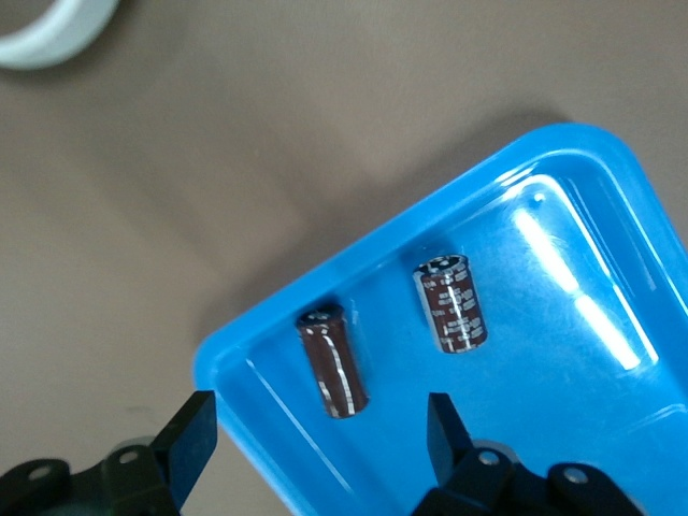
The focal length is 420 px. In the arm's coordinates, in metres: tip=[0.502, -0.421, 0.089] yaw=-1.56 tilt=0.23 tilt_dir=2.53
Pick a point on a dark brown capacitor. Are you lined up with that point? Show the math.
Dark brown capacitor: at (320, 328)
Where the gripper would land: (346, 338)
Error right in the picture ≈ -0.014 m
Error up in the picture ≈ 0.007 m
Picture right, in the arm's axes = (cos(yaw), sin(yaw)) = (cos(-1.56), sin(-1.56)) = (0.011, -1.000)
Picture up, in the arm's axes = (-sin(yaw), cos(yaw)) = (1.000, 0.011)
Move = error right · picture right + error up · picture up = -0.014 · (0.011, -1.000) + 0.007 · (1.000, 0.011) = (0.007, 0.014) m
New position = tip + move = (0.502, -0.421) + (0.007, 0.014) = (0.509, -0.407) m
Distance to move = √(0.007² + 0.014²) = 0.016 m
Lined up (within 0.02 m)? 0.016 < 0.02, so yes
